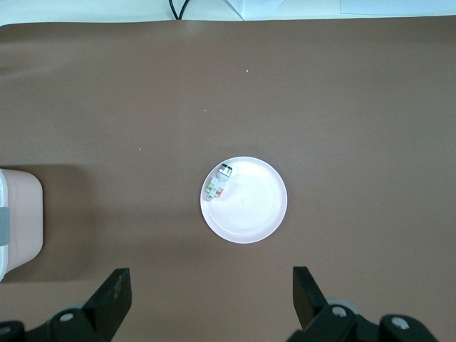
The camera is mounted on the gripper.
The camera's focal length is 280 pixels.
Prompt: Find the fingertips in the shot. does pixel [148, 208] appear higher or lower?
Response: higher

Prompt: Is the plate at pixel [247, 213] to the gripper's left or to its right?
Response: right

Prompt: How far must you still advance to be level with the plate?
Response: 42.6 centimeters

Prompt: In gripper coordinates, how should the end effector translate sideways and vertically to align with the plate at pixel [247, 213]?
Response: right: 5.4 centimeters, down: 7.9 centimeters

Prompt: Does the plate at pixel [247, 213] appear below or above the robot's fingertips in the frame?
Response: above

